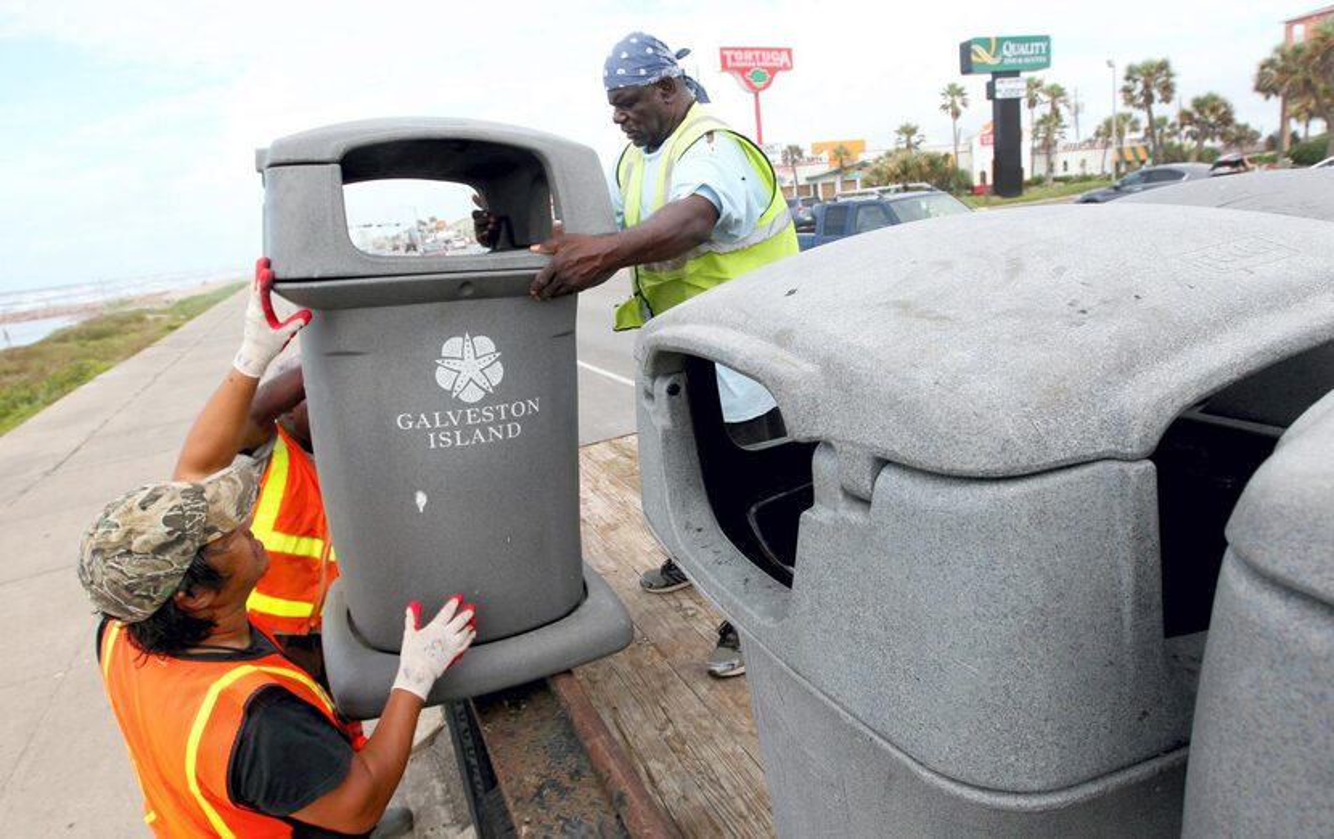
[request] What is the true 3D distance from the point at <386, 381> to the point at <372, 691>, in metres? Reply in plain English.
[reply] The vector from the point at <386, 381> to the point at <372, 691> has a length of 0.60 m.
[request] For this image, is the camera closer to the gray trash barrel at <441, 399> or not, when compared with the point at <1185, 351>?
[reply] no
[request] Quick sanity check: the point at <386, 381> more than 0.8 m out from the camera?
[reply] yes
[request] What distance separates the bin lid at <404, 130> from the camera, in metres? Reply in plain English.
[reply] The estimated depth of the bin lid at <404, 130> from the camera is 1.86 m.
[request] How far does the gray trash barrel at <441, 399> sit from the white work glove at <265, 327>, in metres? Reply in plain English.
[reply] The gray trash barrel at <441, 399> lies at a distance from the white work glove at <265, 327> of about 0.34 m.
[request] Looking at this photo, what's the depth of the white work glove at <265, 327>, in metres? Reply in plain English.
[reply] Seen from the camera, the white work glove at <265, 327> lies at a depth of 1.91 m.
